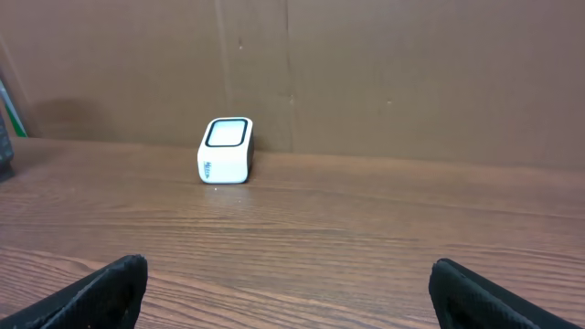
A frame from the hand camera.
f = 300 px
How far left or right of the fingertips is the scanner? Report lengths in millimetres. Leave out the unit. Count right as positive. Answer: -115
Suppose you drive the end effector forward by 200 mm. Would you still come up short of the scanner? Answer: Yes
